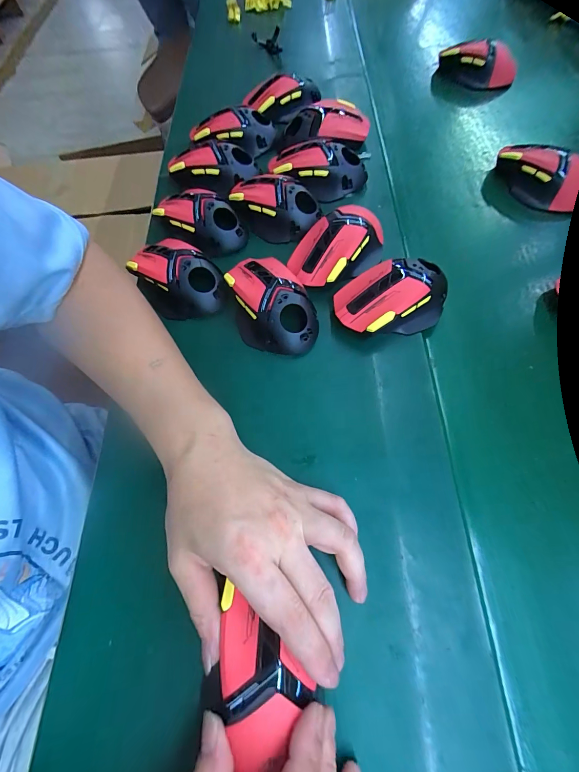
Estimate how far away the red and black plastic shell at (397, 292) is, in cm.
31.0
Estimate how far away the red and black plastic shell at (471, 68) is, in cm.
50.7
